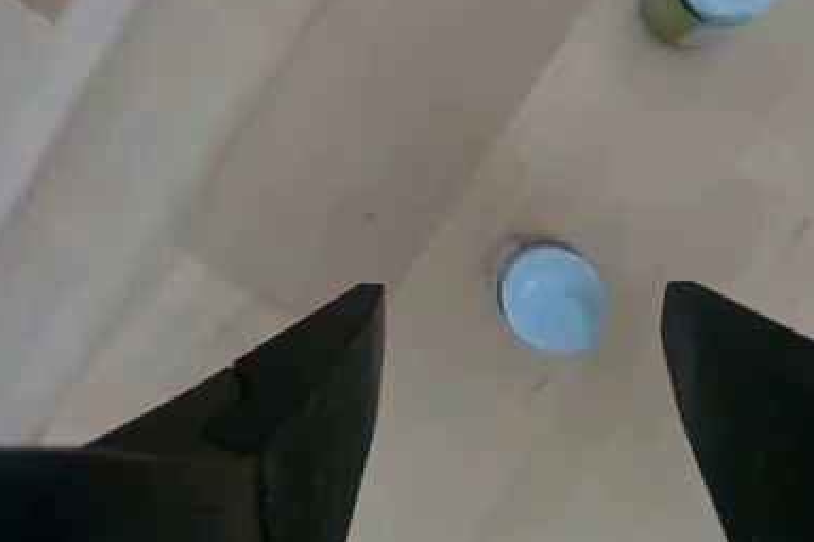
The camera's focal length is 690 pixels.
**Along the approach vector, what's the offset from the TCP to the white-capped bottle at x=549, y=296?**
1.2cm

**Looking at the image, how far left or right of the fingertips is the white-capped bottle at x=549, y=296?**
right by 0.4cm

